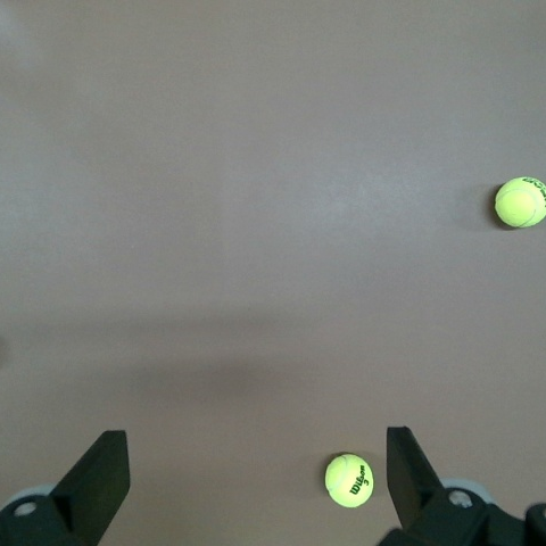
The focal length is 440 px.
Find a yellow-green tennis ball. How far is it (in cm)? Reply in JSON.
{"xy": [523, 201], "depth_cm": 56.4}
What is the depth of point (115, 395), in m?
0.660
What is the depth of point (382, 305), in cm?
63.6
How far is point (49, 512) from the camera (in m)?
0.103
